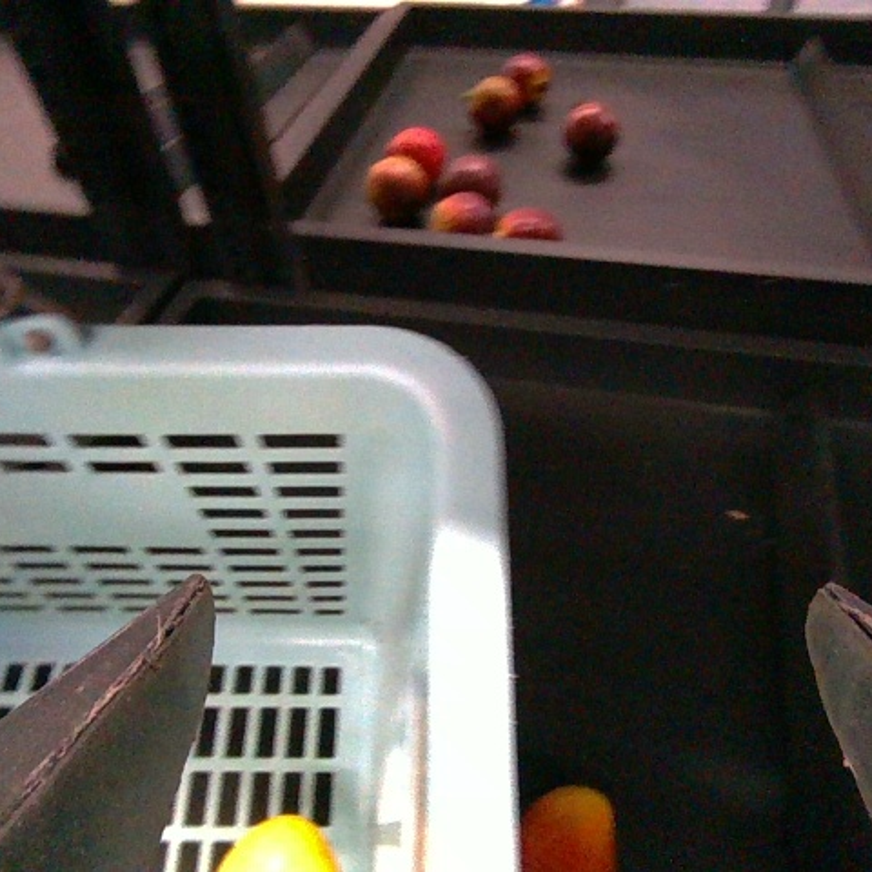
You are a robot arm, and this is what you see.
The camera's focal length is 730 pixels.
What side-to-side motion aligns the claw with the basket at pixel x=469, y=527?

left 4 mm

By how much should the gripper move forward to bring its tips level with the basket at pixel x=469, y=527?

70 mm

